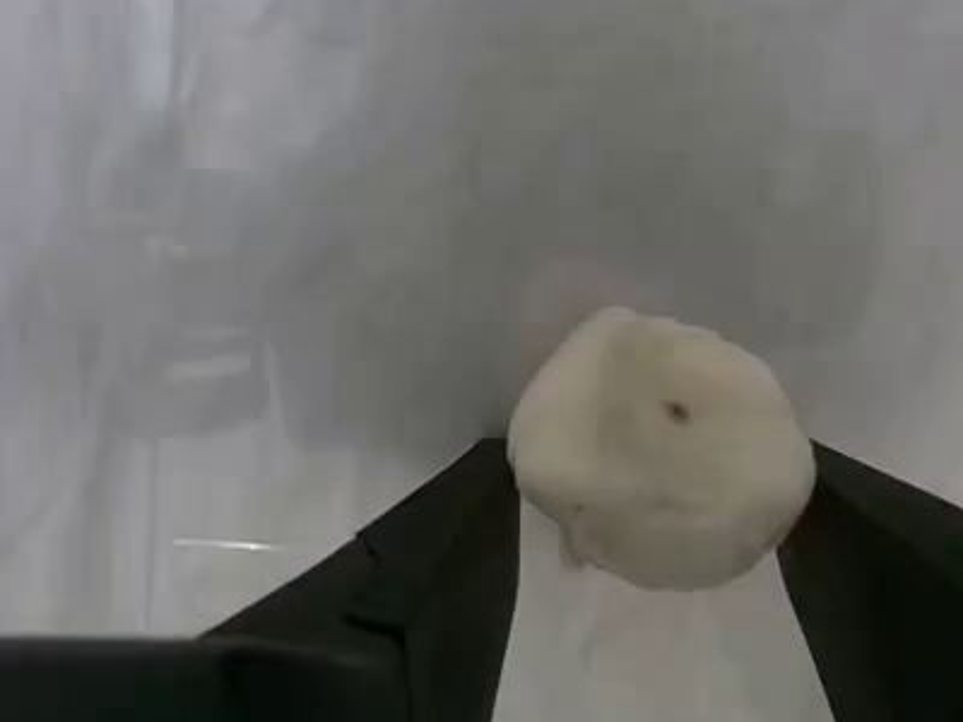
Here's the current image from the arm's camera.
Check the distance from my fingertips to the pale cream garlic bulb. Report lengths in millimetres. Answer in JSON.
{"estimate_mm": 25}
